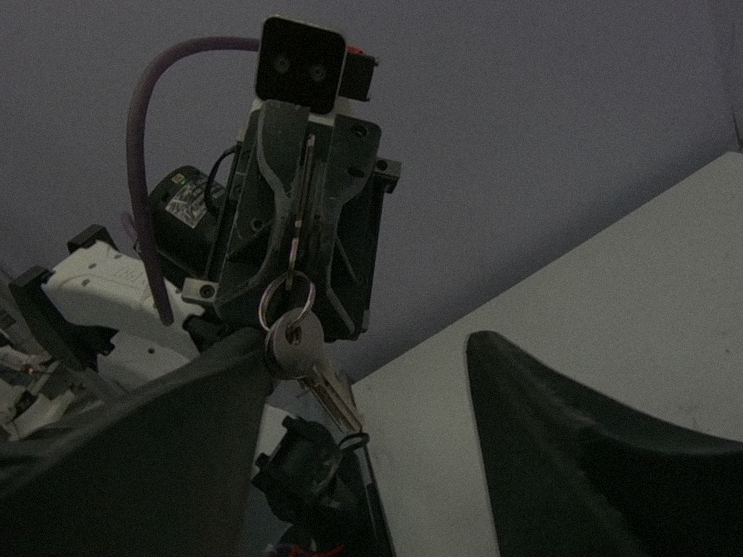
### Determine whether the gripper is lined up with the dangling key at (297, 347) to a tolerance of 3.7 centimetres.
yes

